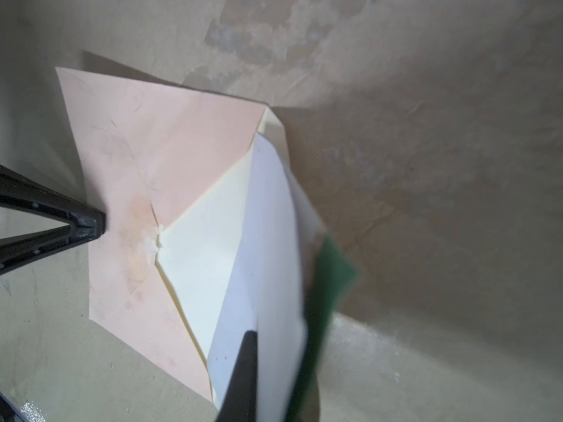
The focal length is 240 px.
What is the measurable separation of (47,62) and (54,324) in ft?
0.641

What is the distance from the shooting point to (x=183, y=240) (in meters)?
0.127

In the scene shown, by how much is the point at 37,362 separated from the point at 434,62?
1.221 ft

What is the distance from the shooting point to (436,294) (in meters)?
0.096

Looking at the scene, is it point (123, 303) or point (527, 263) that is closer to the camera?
point (527, 263)

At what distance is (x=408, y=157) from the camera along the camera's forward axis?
0.290 ft

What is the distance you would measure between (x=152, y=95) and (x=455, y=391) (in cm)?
17.5

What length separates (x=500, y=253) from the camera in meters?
0.087

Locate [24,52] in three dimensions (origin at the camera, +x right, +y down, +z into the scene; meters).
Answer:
(-0.161, -0.093, 0.137)

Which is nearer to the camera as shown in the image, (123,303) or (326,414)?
(326,414)

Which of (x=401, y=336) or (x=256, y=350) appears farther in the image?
(x=401, y=336)

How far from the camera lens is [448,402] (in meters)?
0.103

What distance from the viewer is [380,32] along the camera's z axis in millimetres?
83

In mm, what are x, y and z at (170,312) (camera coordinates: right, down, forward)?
(-67, 57, 143)

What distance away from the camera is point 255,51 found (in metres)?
0.095

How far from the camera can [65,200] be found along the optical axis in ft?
0.415

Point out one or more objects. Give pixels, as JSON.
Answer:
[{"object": "letter", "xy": [271, 238]}]

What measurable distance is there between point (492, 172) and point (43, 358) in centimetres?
35.4
